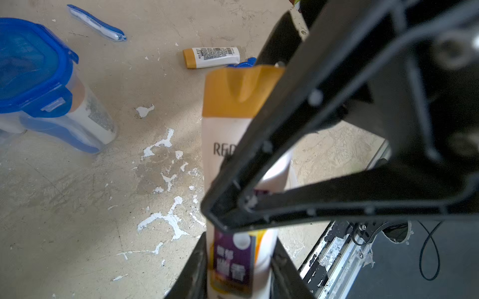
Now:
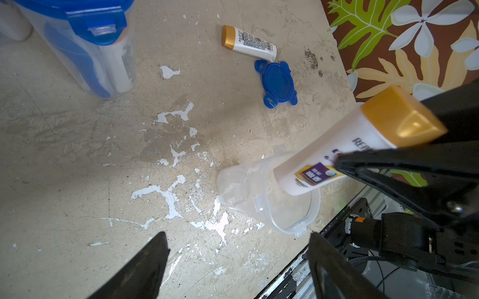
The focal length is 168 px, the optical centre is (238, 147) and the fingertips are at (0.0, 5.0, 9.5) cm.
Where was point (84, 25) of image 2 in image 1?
[36, 108]
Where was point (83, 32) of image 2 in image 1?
[40, 113]
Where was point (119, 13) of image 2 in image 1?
[61, 87]
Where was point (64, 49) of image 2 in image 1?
[41, 129]
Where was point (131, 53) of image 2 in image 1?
[98, 110]
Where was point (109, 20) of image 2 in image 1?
[55, 96]
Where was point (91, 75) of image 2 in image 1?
[74, 140]
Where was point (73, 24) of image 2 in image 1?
[28, 111]
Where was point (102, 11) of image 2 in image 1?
[45, 92]
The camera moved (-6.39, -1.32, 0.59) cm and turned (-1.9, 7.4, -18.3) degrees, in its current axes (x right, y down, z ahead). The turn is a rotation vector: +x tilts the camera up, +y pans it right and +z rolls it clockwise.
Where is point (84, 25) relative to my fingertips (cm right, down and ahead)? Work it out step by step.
Match in image 1: (36, 108)
Lens distortion: small
Corrected for the turn = (36, 108) rotated by (1.9, -7.4, 18.3) degrees = (-1, 16)
Shift in x = -1 - 84 = -85 px
Pixels from centre = -1 - 238 = -239 px
Depth = (focal length · move right - pixels from centre · move ahead) / shift = (168 · (-6.39) - (-239) · 0.59) / (-85) = (-1073.52 - (-141.01)) / (-85) = -932.51 / (-85) = 11.0 cm
Right of the camera ≈ -10.1 cm
Down from the camera ≈ -7.5 cm
Offset = (right, down, depth) - fingertips = (-10.1, -7.5, 11.0) - (0.0, 5.0, 9.5) = (-10.1, -12.5, 1.5) cm
Is that point where the fingertips would close? no
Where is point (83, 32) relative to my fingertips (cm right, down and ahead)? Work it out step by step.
Match in image 1: (40, 113)
Lens distortion: small
Corrected for the turn = (40, 113) rotated by (1.9, -7.4, 18.3) degrees = (3, 24)
Shift in x = 3 - 83 = -80 px
Pixels from centre = 3 - 238 = -235 px
Depth = (focal length · move right - pixels from centre · move ahead) / shift = (168 · (-6.39) - (-235) · 0.59) / (-80) = (-1073.52 - (-138.65)) / (-80) = -934.87 / (-80) = 11.7 cm
Right of the camera ≈ -10.8 cm
Down from the camera ≈ -7.6 cm
Offset = (right, down, depth) - fingertips = (-10.8, -7.6, 11.7) - (0.0, 5.0, 9.5) = (-10.8, -12.6, 2.2) cm
Is that point where the fingertips would close? no
